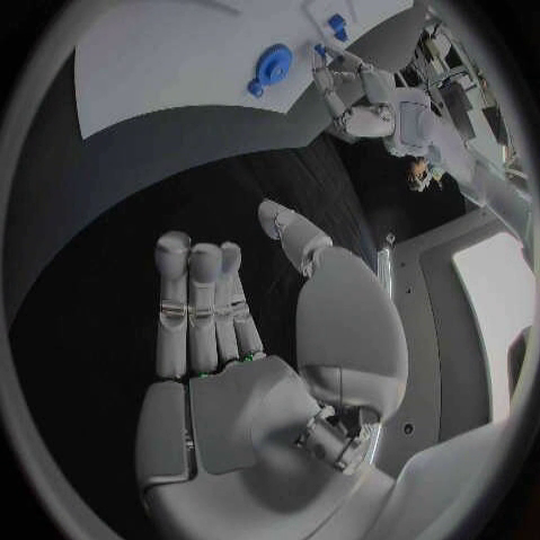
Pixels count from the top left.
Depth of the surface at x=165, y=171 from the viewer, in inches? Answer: The depth of the surface at x=165, y=171 is 8.2 inches.
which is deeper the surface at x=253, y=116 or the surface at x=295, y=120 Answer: Between the surface at x=253, y=116 and the surface at x=295, y=120, the object deeper in the scene is the surface at x=295, y=120.
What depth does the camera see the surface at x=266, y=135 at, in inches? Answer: The scene depth at the surface at x=266, y=135 is 14.0 inches.
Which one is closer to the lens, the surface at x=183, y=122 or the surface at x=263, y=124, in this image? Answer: The surface at x=183, y=122 and the surface at x=263, y=124 differ in depth, and the closer of them is the surface at x=183, y=122.
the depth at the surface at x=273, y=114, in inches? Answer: Measured from the camera, the surface at x=273, y=114 is 11.0 inches away.
